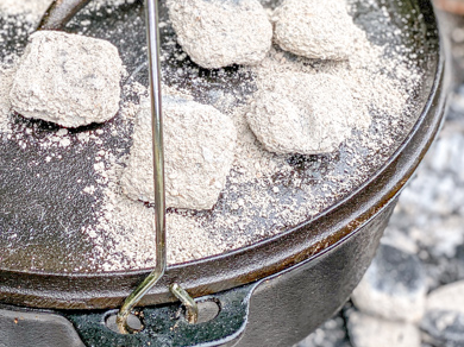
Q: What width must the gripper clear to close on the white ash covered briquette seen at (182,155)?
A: Approx. 50mm
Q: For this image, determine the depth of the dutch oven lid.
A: Approx. 543mm
